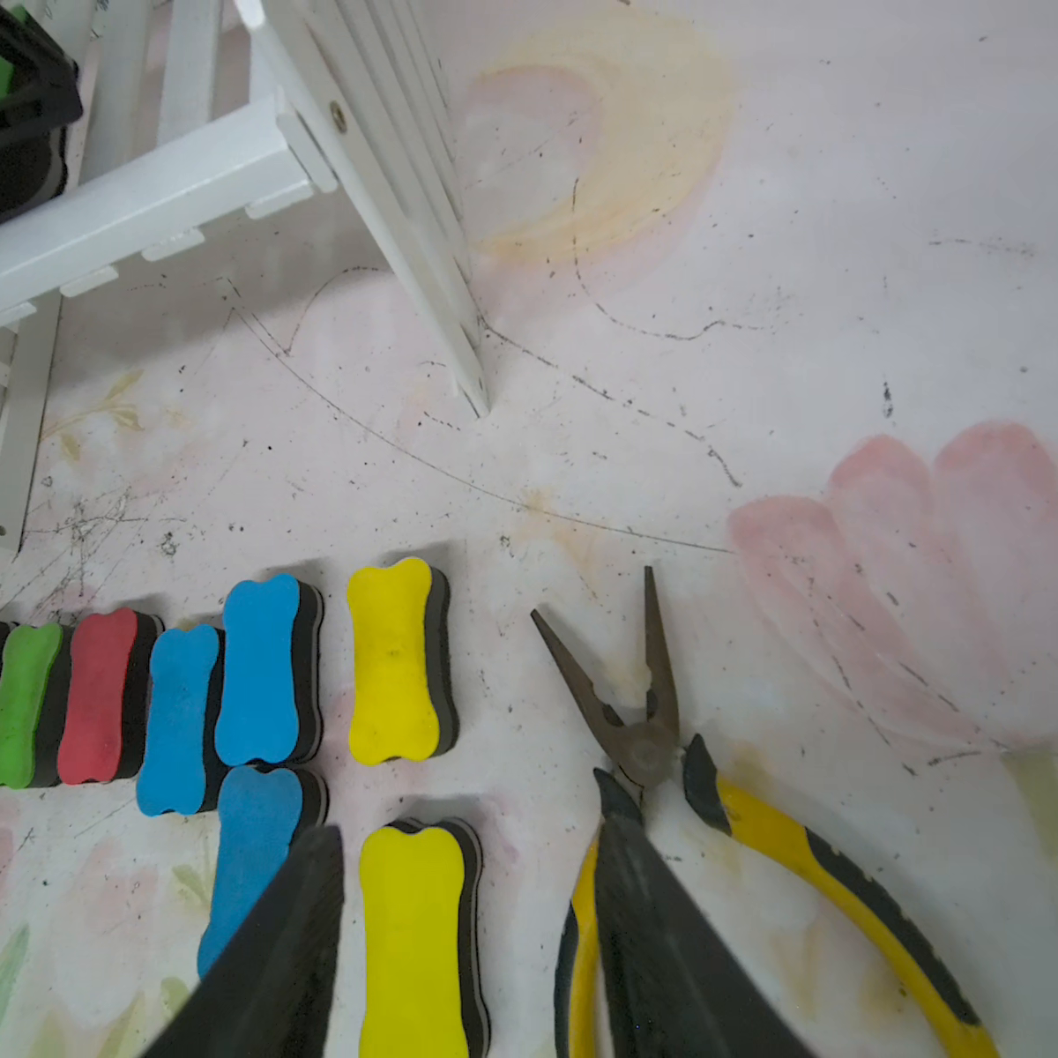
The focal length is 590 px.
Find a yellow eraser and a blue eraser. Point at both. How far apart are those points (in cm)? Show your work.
Yellow eraser: pixel (420, 865), depth ~ 20.1 cm
Blue eraser: pixel (180, 780), depth ~ 24.1 cm
Offset in the image plane ~ 10.1 cm
Depth offset = 24.1 - 20.1 = 4.0 cm
Distance = sqrt(offset in the image plane**2 + depth offset**2) = sqrt(10.1**2 + 4.0**2) = 10.9 cm
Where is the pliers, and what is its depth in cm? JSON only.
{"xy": [644, 743], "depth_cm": 19.6}
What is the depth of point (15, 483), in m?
0.347
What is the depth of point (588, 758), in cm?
21.1
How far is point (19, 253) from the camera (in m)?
0.165
